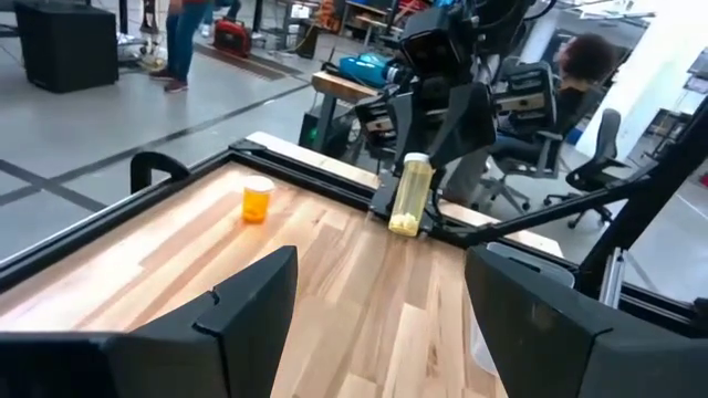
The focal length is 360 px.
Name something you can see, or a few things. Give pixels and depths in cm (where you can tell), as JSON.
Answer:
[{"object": "orange bottle", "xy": [257, 201], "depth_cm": 57.1}, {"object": "pale yellow medicine bottle", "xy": [412, 194]}]

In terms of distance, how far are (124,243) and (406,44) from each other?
0.435 m

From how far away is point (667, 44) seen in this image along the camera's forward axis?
381.4 centimetres

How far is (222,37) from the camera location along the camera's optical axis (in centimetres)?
483.4

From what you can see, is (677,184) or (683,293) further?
(683,293)

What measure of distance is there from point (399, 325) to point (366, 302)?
2.18 inches

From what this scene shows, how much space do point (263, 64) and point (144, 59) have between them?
1.843 metres

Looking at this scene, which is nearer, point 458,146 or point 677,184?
point 458,146

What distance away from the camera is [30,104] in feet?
7.903

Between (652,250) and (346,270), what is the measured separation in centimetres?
358.2

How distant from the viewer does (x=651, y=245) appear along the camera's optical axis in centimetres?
313.1

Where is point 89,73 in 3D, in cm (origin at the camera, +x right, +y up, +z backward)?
(-212.3, 102.0, -281.2)

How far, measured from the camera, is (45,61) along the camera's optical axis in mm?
2538

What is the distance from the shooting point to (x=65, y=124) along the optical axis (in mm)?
2330

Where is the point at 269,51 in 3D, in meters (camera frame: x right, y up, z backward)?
(-1.297, 2.248, -5.325)

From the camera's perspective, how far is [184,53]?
3271mm

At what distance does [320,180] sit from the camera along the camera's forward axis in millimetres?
754

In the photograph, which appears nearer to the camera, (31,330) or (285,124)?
(31,330)
